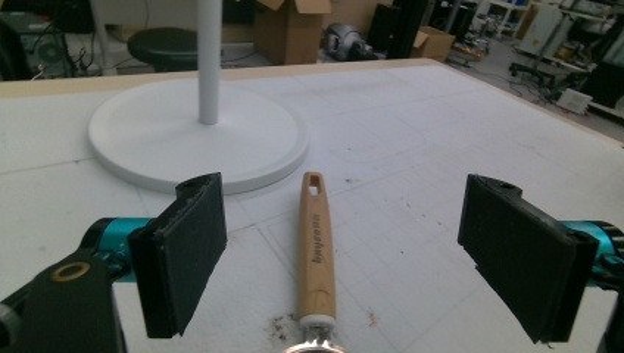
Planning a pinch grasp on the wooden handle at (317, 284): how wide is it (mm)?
About 20 mm, judging by the image.
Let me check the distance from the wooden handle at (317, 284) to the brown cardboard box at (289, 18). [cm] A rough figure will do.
It's about 222 cm.
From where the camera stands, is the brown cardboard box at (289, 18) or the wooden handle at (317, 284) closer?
The wooden handle is nearer the lens.
